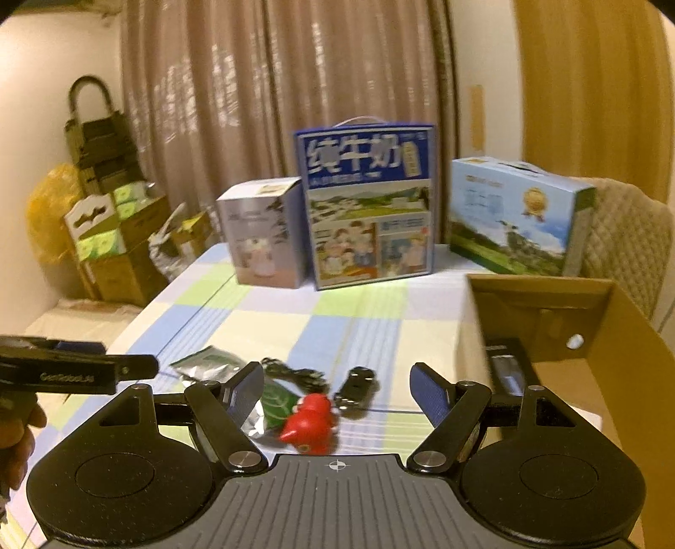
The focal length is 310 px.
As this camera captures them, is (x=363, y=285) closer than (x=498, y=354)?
No

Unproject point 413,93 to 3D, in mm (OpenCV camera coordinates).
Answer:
(336, -877, 1166)

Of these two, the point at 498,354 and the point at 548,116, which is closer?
the point at 498,354

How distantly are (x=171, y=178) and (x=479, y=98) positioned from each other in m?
1.635

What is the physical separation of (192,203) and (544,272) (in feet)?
5.734

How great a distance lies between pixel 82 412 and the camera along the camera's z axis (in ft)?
1.088

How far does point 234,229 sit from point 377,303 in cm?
28.5

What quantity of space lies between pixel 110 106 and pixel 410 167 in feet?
6.646

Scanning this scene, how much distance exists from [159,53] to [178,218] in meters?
1.099

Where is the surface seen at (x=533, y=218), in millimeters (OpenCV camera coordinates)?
(327, -123, 445)

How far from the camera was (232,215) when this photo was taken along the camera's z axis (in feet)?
1.732

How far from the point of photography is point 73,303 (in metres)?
1.176

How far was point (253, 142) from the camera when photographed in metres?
1.452

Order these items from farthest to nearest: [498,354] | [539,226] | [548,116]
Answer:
[548,116]
[539,226]
[498,354]

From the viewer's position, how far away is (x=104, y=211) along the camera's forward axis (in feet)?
4.053

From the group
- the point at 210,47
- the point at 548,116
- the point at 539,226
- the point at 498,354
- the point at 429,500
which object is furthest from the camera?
the point at 210,47

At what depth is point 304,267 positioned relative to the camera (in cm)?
59.3

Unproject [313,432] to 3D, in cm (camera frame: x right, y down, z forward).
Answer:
(-2.3, 13.4, 28.3)

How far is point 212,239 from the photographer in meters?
1.204

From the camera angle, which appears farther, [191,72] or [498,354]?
[191,72]

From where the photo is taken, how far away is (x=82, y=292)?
3.925 feet

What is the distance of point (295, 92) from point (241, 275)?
1136 mm

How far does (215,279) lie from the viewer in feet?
2.103
